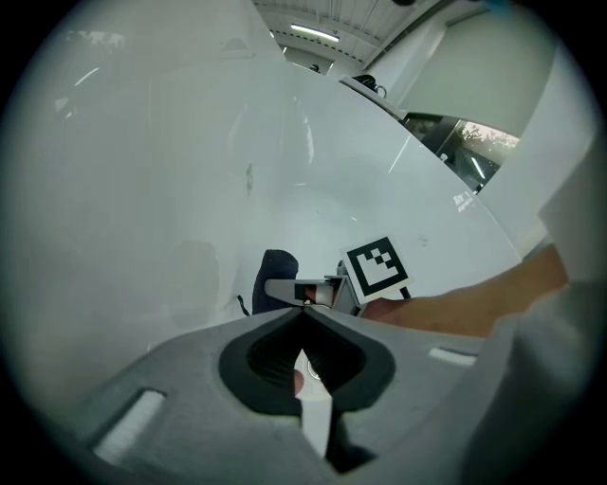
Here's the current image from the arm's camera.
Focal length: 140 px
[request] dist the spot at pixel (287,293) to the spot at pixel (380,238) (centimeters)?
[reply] Just about 13.5 centimeters.
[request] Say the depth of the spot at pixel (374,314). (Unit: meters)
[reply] It's 0.139 meters away.
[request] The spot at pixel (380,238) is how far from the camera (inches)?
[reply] It's 6.0 inches away.
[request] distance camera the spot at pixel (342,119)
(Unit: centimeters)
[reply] Approximately 58.1 centimeters.
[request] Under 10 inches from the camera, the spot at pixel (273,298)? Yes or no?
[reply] Yes.
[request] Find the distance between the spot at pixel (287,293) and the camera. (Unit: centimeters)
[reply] Estimated at 18.3 centimeters.
